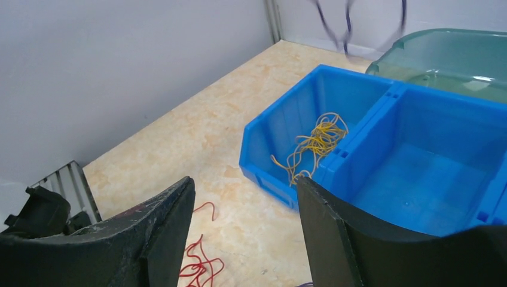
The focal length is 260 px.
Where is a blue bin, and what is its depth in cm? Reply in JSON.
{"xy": [344, 92], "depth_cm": 47.2}
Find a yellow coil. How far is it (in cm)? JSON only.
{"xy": [321, 143], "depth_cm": 44.7}
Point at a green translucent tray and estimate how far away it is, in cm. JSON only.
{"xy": [451, 60], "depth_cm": 52.3}
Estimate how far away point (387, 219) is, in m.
0.36
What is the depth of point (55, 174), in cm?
64.2
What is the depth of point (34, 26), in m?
0.52
